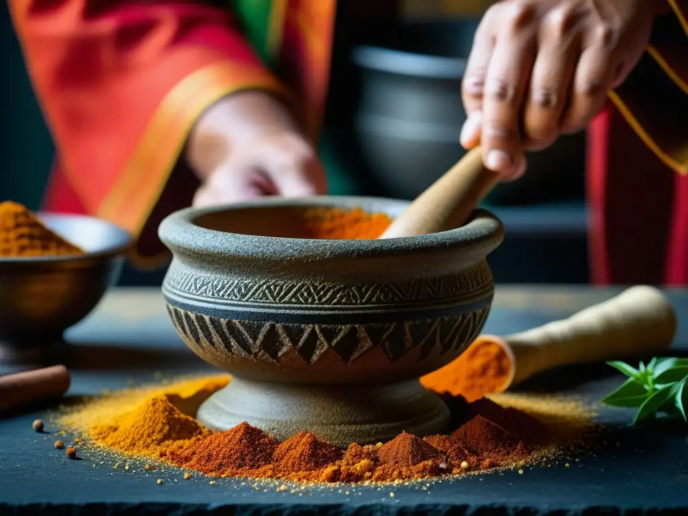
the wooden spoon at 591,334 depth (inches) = 38
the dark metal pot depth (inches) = 50
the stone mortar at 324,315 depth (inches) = 30
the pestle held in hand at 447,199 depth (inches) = 33
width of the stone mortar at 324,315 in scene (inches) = 6
